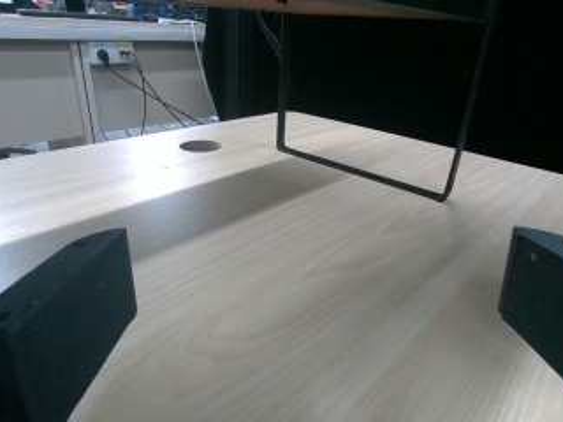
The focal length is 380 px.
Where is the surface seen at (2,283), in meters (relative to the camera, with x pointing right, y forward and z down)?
(-0.157, 0.215, 0.041)

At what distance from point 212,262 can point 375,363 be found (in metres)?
0.118

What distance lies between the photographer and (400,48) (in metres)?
1.022

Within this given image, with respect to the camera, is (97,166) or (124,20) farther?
(124,20)

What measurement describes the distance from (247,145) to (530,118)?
75.1cm

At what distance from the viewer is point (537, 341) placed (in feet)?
0.266

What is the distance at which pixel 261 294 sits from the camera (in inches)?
8.66

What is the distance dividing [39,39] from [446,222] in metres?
1.465

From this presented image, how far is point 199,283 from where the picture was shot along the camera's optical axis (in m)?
0.225

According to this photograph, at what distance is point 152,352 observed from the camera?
0.177 meters

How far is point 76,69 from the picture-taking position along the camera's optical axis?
1.369 meters

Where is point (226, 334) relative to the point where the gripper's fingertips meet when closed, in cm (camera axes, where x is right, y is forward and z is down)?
(-3.8, 7.6, 5.4)

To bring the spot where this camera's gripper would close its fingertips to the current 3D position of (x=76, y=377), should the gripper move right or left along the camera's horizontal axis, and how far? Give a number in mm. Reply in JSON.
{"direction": "left", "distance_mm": 49}

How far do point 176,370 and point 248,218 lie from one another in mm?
151

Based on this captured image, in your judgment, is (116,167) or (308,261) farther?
(116,167)

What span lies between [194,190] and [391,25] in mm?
919

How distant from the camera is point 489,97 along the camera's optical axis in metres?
0.925

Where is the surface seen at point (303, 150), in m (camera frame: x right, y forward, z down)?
(0.027, 0.477, -0.076)

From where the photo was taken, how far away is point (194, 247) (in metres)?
0.262

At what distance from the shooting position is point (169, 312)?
0.663ft

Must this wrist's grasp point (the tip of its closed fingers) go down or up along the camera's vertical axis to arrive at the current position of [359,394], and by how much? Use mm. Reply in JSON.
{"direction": "down", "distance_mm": 71}

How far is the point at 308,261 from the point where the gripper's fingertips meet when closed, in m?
0.142

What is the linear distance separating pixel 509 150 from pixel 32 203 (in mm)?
983

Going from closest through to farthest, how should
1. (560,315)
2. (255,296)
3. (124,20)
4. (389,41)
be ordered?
(560,315), (255,296), (389,41), (124,20)

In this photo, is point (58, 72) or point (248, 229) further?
point (58, 72)

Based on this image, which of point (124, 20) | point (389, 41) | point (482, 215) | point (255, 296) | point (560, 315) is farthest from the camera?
point (124, 20)

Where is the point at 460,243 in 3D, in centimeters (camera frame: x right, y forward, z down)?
(13.3, 28.3, 2.4)
